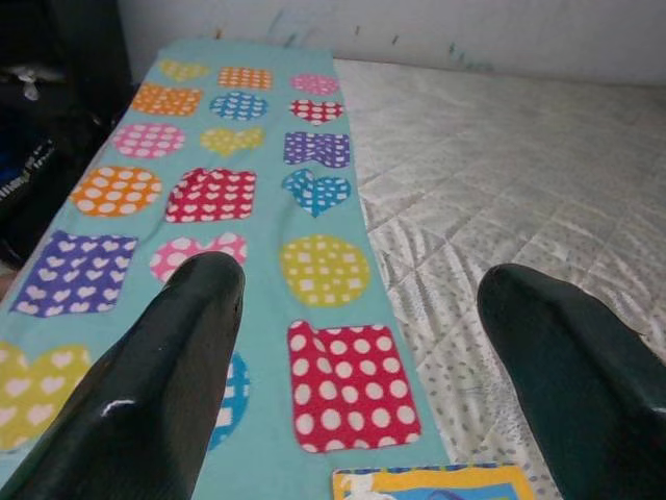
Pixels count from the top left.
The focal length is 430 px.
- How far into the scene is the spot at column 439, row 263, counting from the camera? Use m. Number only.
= 0.629
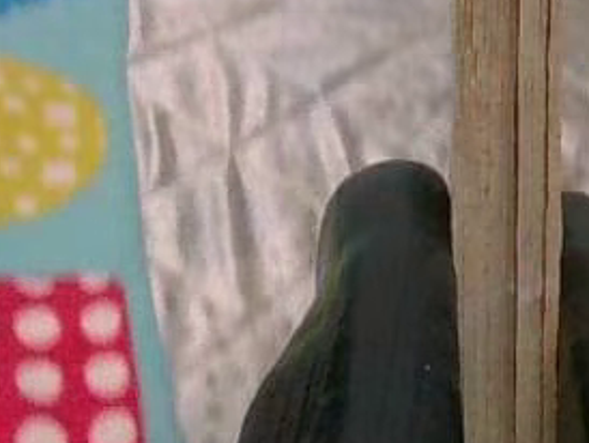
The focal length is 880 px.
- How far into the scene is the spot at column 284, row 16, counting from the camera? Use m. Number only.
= 0.667
